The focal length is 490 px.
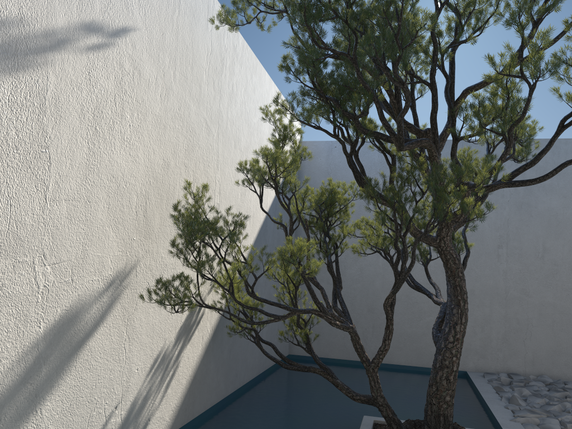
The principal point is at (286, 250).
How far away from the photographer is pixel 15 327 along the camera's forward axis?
1845mm

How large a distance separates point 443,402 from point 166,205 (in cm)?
205

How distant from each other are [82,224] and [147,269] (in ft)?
2.03

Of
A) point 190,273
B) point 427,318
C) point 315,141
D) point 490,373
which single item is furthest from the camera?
point 315,141

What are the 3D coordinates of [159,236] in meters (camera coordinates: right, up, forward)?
(-0.74, 0.08, 2.89)

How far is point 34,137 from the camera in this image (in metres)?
1.90

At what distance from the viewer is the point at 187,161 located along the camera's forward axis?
10.5 feet

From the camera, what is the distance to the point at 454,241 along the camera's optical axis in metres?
3.37

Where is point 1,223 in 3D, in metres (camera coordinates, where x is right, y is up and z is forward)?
(-1.01, 0.10, 1.76)

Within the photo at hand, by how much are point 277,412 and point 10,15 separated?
3.15 metres

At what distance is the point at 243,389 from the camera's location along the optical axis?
4560 mm

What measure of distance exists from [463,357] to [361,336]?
121 cm

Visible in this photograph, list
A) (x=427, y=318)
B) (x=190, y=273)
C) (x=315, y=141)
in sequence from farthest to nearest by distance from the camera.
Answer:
(x=315, y=141) > (x=427, y=318) > (x=190, y=273)

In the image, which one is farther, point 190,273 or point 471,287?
point 471,287

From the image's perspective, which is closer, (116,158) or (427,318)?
(116,158)

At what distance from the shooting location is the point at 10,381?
6.02 ft

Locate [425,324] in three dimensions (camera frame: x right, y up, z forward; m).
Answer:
(1.68, -0.89, 5.94)

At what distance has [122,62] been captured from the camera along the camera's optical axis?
8.02ft

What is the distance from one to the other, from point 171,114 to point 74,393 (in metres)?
1.66

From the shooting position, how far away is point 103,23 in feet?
7.50

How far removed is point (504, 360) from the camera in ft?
18.8

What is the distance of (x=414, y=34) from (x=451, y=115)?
484 millimetres

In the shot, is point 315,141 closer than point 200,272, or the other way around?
point 200,272
